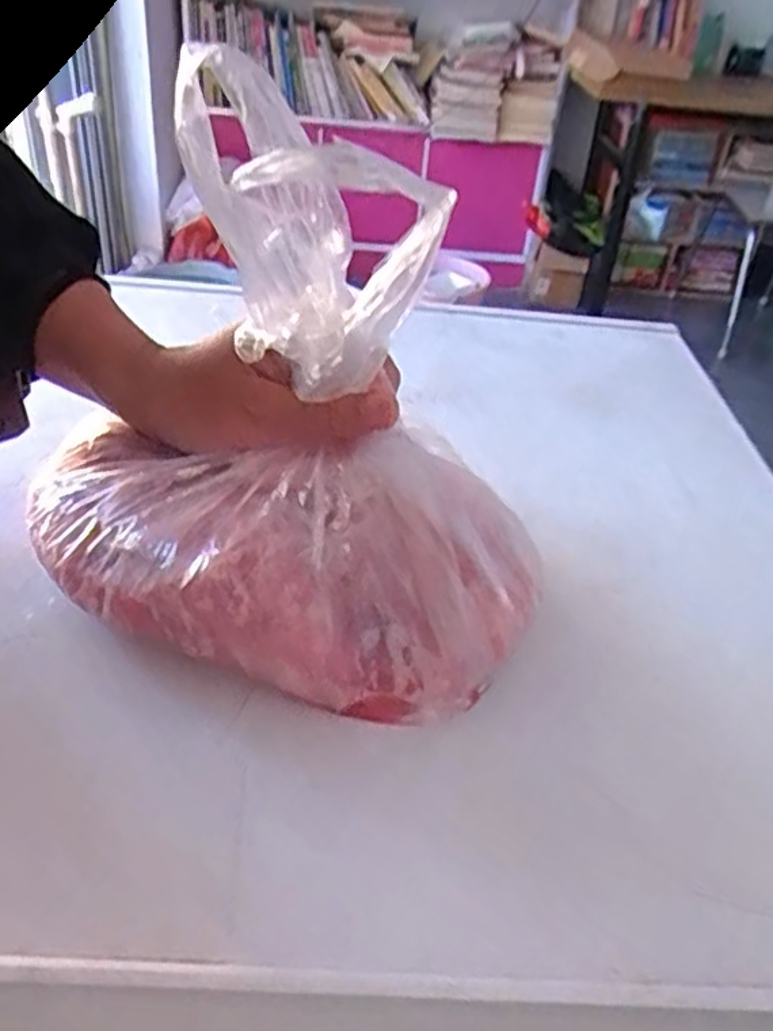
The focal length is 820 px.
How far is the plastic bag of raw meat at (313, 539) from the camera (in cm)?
28.9
